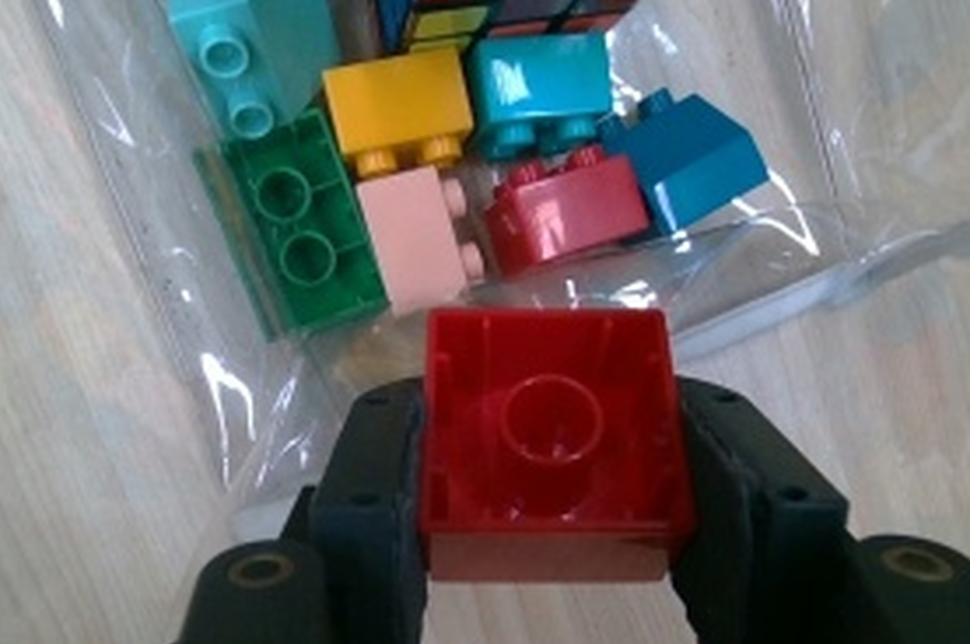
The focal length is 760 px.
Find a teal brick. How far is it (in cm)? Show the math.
Position in the image: (541, 85)
Edge pixels: (474, 100), (611, 91)
Size in pixels = √((611 - 474)² + (100 - 91)²) = 137 px
True size ≈ 3.3 cm
Depth = focal length · true size / size in pixels = 760 · 3.3 / 137 = 18.3 cm
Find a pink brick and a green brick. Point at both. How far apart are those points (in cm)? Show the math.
Pink brick: at (418, 232), depth ≈ 17.7 cm
Green brick: at (299, 218), depth ≈ 18.0 cm
Offset across the image ≈ 2.9 cm
Depth offset = 18.0 - 17.7 = 0.3 cm
Total distance = √(offset across the image² + depth offset²) = √(2.9² + 0.3²) = 2.9 cm
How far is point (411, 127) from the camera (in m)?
0.174
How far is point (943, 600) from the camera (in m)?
0.059
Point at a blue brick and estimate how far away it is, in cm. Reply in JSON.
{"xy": [688, 159], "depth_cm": 18.8}
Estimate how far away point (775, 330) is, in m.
0.230
